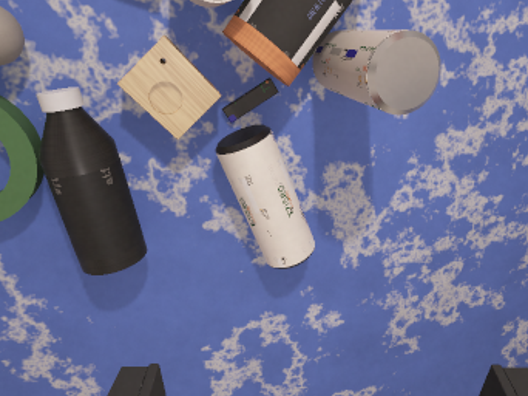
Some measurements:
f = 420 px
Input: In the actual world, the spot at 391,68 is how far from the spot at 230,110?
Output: 0.163 m
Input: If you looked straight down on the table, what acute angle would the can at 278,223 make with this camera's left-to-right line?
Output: 68 degrees
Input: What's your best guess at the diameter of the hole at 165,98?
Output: 0.026 m
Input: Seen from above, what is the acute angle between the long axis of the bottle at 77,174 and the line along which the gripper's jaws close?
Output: 82 degrees
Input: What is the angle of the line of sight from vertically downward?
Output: 23 degrees
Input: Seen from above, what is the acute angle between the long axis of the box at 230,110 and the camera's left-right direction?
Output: 32 degrees
